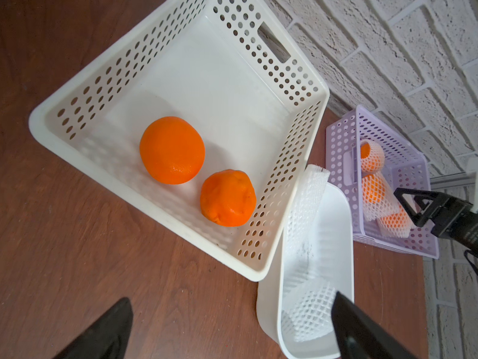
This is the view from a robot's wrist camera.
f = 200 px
Q: how much do i slide the jaws over and up or down so they're lined up on the orange @ column 172, row 151
Use cm.
A: Left 7.0 centimeters, up 1.6 centimeters.
Q: How far must I translate sideways so my jaws align with the white basket @ column 187, row 67 in cm?
A: Left 7.4 centimeters.
Q: Robot, how far forward along the tool axis is the orange @ column 172, row 151 from your fingertips in cm?
A: 16.4 centimeters.
